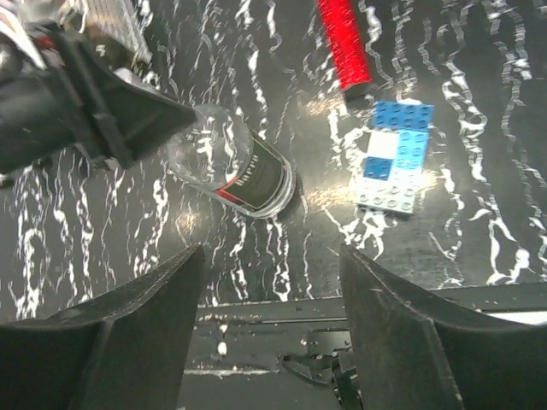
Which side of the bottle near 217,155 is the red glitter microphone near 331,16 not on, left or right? Left.
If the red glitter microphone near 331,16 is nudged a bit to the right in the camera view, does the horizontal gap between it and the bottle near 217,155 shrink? No.
